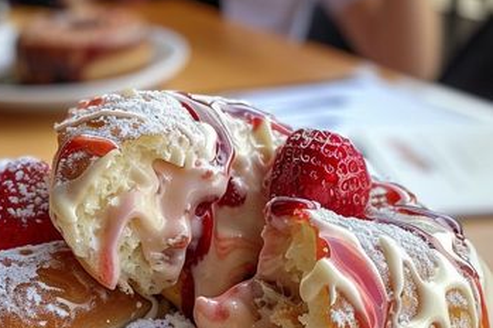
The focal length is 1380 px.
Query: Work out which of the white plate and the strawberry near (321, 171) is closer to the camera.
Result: the strawberry
